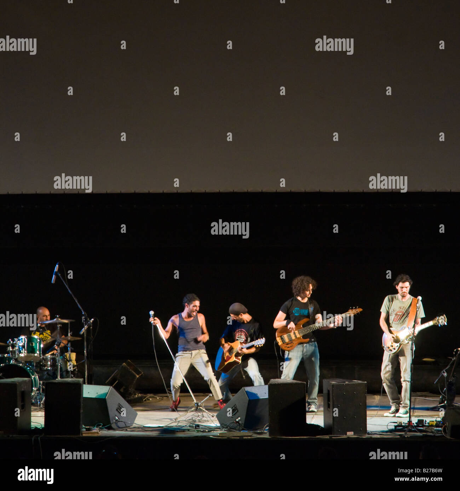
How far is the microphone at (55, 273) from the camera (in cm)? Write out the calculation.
Opposite edges: (58, 261), (52, 283)
Physical span across the view ≈ 32.8 cm
Apparent span = sqrt((58 - 52)^2 + (283 - 261)^2) = 23 px
Focal length ≈ 580 px
Distance = focal length * physical span / apparent span = 580 * 32.8 / 23 = 827.1 cm
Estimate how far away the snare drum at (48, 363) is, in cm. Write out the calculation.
Opposite edges: (40, 363), (57, 363)
Physical span across the view ≈ 28.1 cm
Apparent span = 57 - 40 = 17 px
Distance = focal length * physical span / apparent span = 580 * 28.1 / 17 = 958.7 cm
